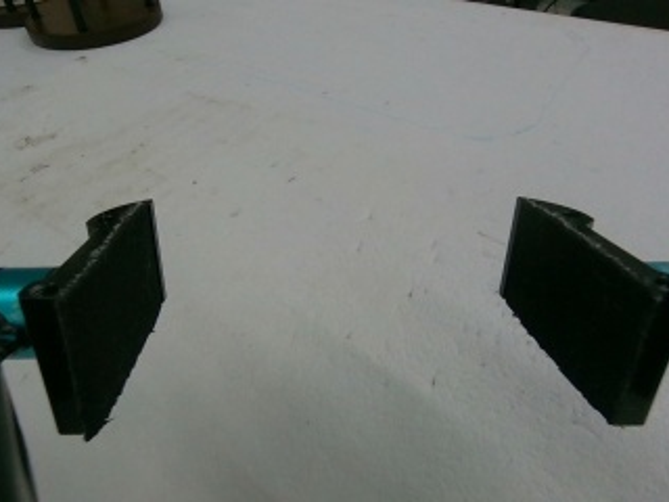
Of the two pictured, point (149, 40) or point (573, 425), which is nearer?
point (573, 425)

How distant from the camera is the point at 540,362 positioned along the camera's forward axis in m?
0.140

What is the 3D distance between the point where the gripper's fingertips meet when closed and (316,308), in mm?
41

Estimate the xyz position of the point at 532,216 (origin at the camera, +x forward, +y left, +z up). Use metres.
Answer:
(0.100, -0.041, 0.007)

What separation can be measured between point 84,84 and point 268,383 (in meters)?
0.247

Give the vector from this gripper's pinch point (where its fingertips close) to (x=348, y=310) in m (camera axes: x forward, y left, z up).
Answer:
(0.039, -0.005, -0.011)

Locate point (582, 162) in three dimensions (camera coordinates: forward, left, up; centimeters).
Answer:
(21.6, -11.2, 4.0)

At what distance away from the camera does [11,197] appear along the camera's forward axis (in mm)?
191

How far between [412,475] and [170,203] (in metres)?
0.140

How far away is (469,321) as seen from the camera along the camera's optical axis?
5.91 inches

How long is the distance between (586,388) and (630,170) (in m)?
0.164

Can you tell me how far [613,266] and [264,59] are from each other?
274 millimetres

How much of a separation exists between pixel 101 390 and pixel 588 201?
0.193m

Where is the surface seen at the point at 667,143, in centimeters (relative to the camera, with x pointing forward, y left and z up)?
(22.8, -15.7, 5.1)

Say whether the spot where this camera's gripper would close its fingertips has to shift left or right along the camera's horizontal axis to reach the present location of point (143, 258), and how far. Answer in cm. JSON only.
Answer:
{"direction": "left", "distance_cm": 4.0}

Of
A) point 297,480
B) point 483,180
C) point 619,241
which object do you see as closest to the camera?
point 297,480

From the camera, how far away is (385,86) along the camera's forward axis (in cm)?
27.0

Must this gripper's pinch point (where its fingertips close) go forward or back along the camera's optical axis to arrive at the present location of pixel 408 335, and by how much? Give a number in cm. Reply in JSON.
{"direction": "forward", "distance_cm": 3.3}

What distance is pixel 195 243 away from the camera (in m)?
0.173

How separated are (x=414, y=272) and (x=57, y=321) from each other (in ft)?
0.402

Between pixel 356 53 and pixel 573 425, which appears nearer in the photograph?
pixel 573 425

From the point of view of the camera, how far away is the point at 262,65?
293 millimetres

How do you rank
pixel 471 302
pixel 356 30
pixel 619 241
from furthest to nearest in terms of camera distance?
1. pixel 356 30
2. pixel 619 241
3. pixel 471 302

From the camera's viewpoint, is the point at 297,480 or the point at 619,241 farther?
the point at 619,241

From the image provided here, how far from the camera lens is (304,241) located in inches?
6.90

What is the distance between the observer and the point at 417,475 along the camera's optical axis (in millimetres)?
115

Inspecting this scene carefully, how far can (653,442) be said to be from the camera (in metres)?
0.124
